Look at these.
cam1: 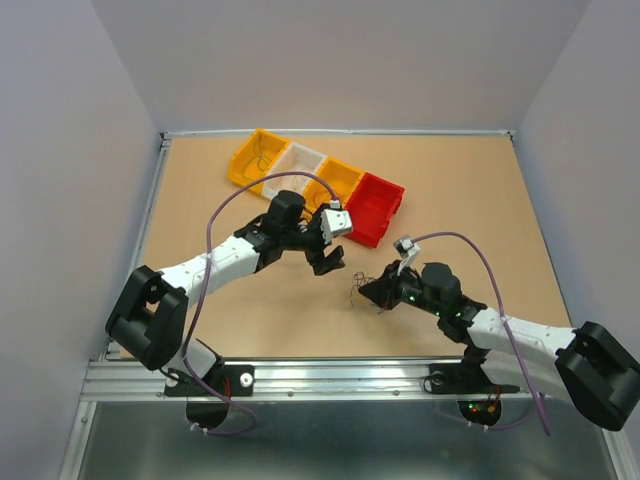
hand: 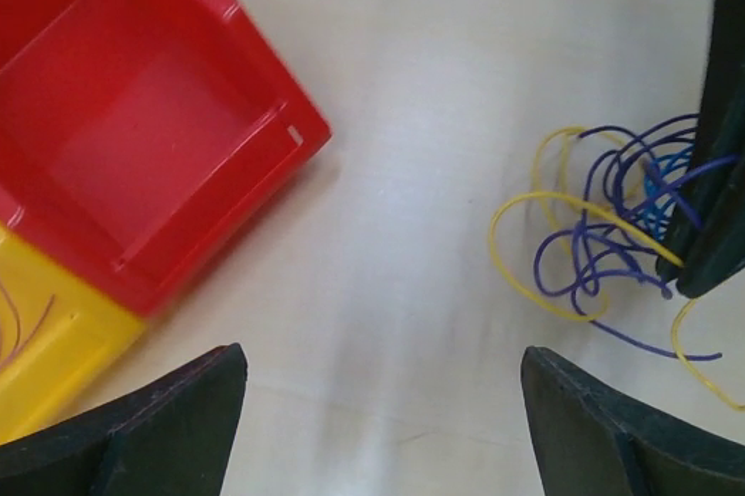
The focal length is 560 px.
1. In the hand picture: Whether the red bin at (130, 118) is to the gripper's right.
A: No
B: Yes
A
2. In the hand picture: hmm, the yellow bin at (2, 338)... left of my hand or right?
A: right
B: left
B
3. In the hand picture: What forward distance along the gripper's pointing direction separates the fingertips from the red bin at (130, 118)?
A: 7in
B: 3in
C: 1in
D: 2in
A
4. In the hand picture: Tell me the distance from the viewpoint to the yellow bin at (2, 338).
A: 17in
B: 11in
B
